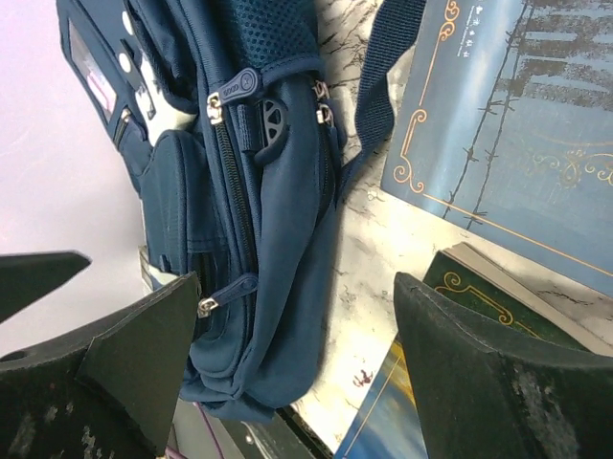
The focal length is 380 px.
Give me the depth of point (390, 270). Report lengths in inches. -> That's 8.5in.
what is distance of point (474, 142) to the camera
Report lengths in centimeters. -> It's 14.0cm away.
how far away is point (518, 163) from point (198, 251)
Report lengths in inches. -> Just about 6.9in.
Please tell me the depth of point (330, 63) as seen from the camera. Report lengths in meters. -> Close to 0.226m.
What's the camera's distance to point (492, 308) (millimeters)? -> The camera is 153mm from point (492, 308).
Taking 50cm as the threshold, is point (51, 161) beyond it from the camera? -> Yes.
